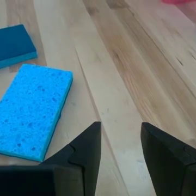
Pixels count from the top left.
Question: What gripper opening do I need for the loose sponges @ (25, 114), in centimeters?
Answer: 6.7cm

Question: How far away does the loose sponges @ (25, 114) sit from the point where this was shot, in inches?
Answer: 7.1in

